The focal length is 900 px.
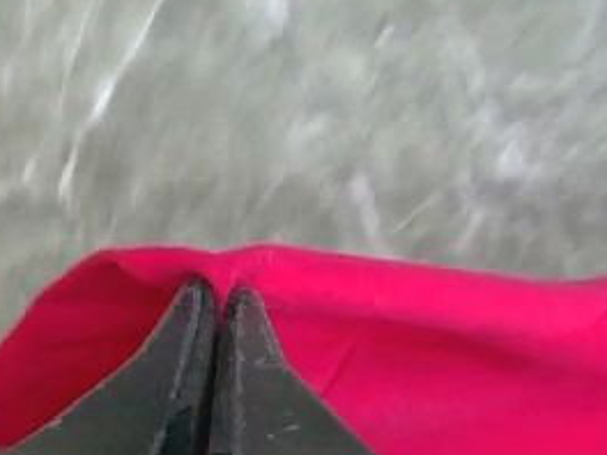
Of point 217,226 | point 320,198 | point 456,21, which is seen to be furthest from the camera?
point 456,21

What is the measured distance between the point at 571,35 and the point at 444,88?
0.105 metres

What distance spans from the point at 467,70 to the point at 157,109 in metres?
0.180

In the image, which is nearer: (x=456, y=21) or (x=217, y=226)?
(x=217, y=226)

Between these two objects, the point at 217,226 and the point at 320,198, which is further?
the point at 320,198

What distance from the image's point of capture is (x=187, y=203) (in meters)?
0.397

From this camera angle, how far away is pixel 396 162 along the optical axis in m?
0.452

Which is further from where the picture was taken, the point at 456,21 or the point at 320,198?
the point at 456,21

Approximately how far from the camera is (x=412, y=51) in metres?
0.476

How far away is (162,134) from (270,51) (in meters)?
0.074

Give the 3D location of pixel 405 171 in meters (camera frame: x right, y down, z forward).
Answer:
(0.051, -0.028, 0.453)

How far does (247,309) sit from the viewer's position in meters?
0.131

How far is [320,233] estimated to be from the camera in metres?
0.422

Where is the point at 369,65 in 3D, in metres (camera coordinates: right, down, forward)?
(0.033, -0.083, 0.461)

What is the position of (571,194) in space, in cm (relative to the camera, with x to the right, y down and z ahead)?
(14.5, -1.8, 49.7)

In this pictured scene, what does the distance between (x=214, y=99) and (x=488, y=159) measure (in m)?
0.153

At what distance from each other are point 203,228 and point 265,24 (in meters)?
0.112

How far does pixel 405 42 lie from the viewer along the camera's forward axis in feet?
1.560

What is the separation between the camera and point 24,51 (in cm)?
38.2

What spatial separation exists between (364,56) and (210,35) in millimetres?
84

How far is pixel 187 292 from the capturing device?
0.139m

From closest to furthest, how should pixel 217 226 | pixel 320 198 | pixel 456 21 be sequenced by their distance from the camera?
1. pixel 217 226
2. pixel 320 198
3. pixel 456 21

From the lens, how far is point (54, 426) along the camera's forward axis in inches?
3.46
